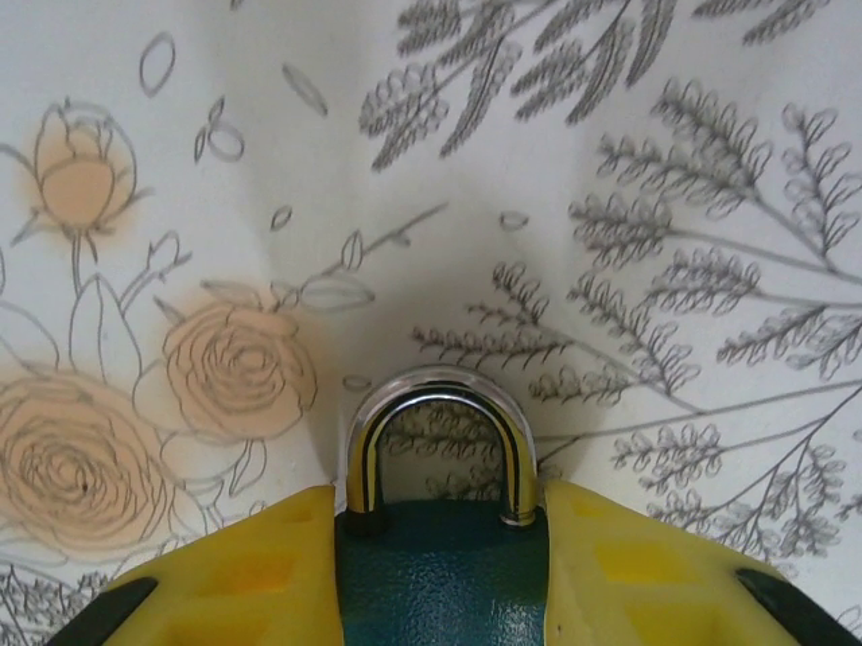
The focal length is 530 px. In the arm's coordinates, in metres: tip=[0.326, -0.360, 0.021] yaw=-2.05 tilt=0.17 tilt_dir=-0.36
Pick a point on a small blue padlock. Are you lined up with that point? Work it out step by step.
Small blue padlock: pixel (439, 579)
Spot straight below the gripper: (445, 515)
Offset right in the image ≈ -0.001 m
Offset up in the image ≈ -0.003 m
Image right, in the arm's axes = (cos(yaw), sin(yaw)) = (cos(-2.05), sin(-2.05)) = (-0.461, -0.887)
Image up, in the arm's axes = (-sin(yaw), cos(yaw)) = (0.887, -0.461)
Move = offset right × image right + offset up × image up = -0.001 × (-0.461, -0.887) + (-0.003) × (0.887, -0.461) = (-0.002, 0.002) m
Target = tip + move = (0.326, -0.360) + (-0.002, 0.002) = (0.324, -0.358) m
Length of the move = √((-0.002)² + 0.002²) = 0.003 m
Lined up (within 0.02 m)? 0.003 < 0.02, so yes
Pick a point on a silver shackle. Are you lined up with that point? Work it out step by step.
Silver shackle: pixel (434, 405)
Spot straight below the gripper: (445, 515)
Offset right in the image ≈ -0.001 m
Offset up in the image ≈ 0.020 m
Image right, in the arm's axes = (cos(yaw), sin(yaw)) = (cos(-2.05), sin(-2.05)) = (-0.461, -0.887)
Image up, in the arm's axes = (-sin(yaw), cos(yaw)) = (0.887, -0.461)
Move = offset right × image right + offset up × image up = -0.001 × (-0.461, -0.887) + 0.020 × (0.887, -0.461) = (0.018, -0.008) m
Target = tip + move = (0.326, -0.360) + (0.018, -0.008) = (0.344, -0.368) m
Length of the move = √(0.018² + (-0.008)²) = 0.01970 m
Lined up (within 0.02 m)? 0.01970 < 0.02, so yes
